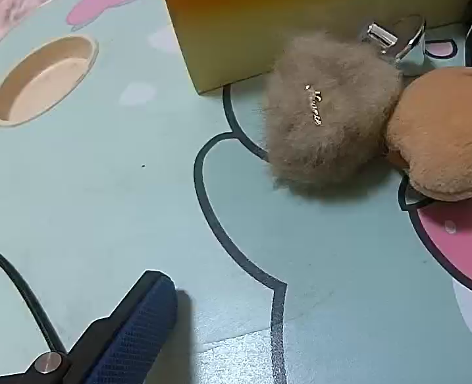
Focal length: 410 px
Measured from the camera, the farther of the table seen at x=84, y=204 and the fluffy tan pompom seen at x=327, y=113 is the table.
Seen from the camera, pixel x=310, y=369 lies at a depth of 10 cm.
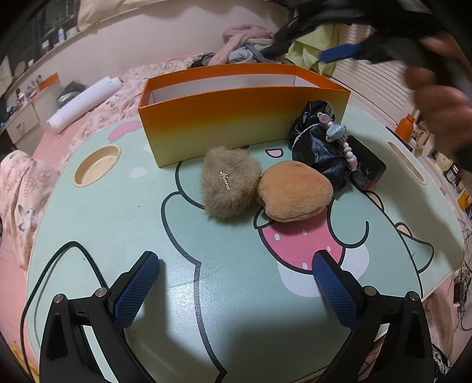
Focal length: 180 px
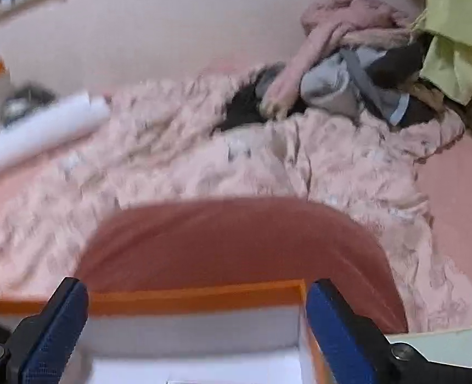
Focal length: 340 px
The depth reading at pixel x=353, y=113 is 82 cm.
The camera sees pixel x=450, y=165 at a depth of 70 cm.
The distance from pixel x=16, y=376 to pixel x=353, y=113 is 88 cm.
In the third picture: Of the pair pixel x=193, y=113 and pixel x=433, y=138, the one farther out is pixel x=193, y=113.
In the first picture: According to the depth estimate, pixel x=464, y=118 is 10 cm from the camera.
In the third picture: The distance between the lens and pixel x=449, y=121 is 79 cm.
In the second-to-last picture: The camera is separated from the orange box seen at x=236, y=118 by 15 cm.
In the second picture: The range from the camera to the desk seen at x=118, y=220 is 13 cm.
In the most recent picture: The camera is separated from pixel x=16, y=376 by 6 cm.
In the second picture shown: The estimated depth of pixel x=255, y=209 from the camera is 14 cm.
